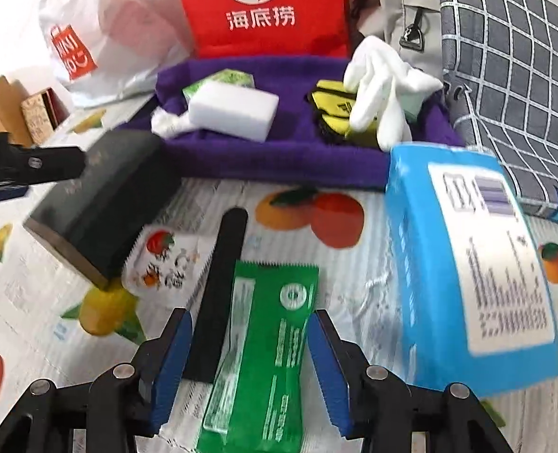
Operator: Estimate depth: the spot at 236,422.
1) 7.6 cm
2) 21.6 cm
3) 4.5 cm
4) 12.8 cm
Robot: 4
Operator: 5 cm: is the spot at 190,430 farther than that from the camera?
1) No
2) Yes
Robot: 2
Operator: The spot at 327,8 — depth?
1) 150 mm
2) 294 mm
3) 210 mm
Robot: 2
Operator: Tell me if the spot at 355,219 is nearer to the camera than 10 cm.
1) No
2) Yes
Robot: 1
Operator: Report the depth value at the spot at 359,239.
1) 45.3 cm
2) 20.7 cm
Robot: 2
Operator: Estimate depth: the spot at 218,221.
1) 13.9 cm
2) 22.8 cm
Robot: 2
